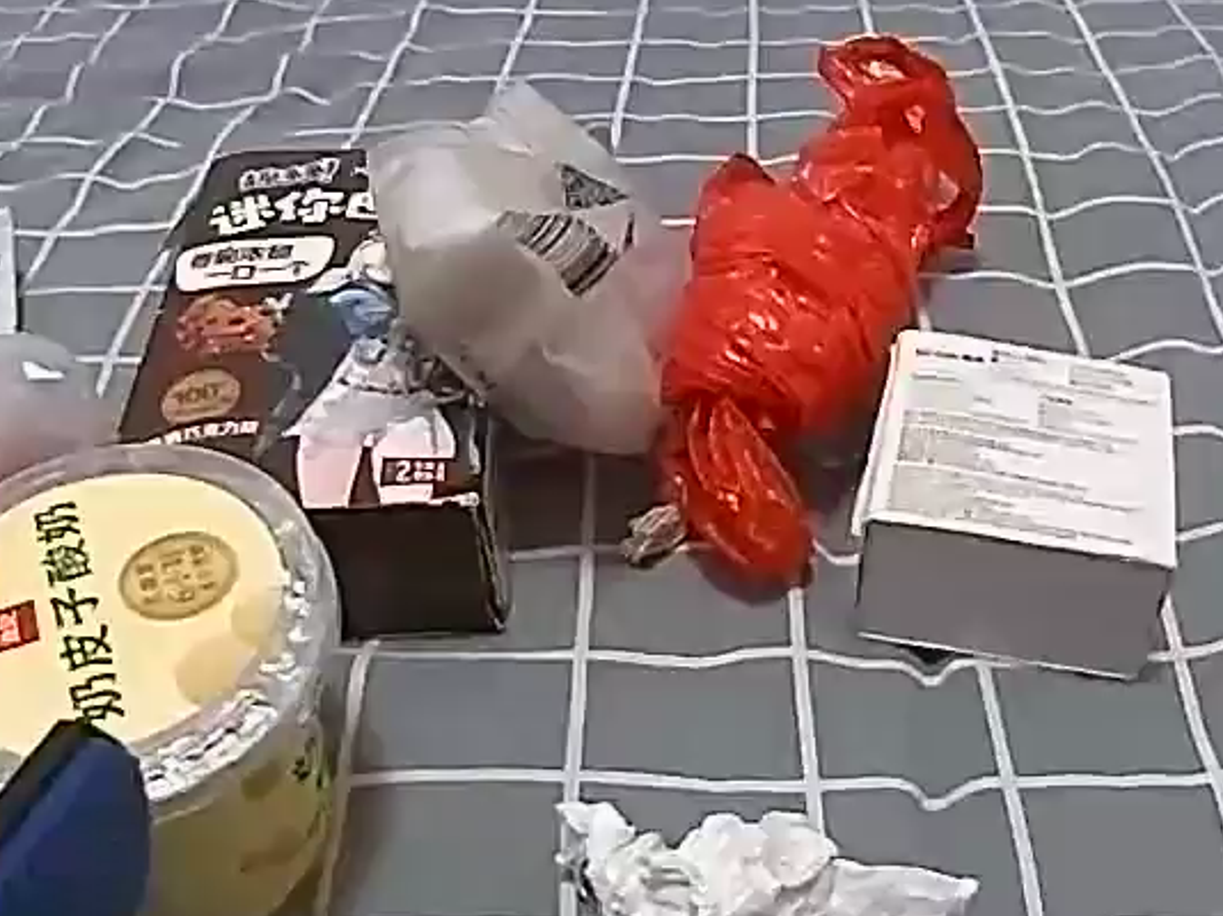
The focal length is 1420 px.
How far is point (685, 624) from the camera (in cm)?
32.2
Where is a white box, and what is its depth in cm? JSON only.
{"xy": [1022, 507], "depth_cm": 30.8}
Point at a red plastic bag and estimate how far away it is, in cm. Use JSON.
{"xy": [807, 271], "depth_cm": 35.1}
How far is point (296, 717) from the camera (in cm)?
22.7
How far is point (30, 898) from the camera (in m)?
0.08
